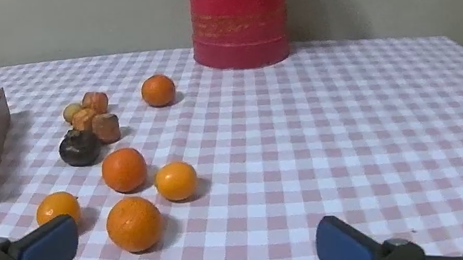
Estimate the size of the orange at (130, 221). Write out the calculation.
Actual span ≈ 3.8 cm
Edge pixels: (113, 207), (157, 242)
Apparent span = sqrt((157 - 113)^2 + (242 - 207)^2) = 56 px
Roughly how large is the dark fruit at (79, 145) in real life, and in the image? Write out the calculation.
Actual span ≈ 3.5 cm
Edge pixels: (78, 165), (81, 130)
Apparent span = sqrt((81 - 78)^2 + (165 - 130)^2) = 35 px
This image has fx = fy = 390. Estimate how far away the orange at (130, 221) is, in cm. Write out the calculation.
Distance from the camera = focal length * actual span / apparent span = 390 * 3.8 / 56 = 26.5 cm
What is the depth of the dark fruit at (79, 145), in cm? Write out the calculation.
Distance from the camera = focal length * actual span / apparent span = 390 * 3.5 / 35 = 39.0 cm
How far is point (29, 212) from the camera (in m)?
0.313
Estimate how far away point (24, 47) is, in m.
0.743
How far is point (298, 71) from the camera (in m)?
0.537
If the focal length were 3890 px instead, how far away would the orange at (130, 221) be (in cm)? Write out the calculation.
Distance from the camera = focal length * actual span / apparent span = 3890 * 3.8 / 56 = 264.0 cm
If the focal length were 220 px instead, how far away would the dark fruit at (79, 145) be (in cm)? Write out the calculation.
Distance from the camera = focal length * actual span / apparent span = 220 * 3.5 / 35 = 22.0 cm
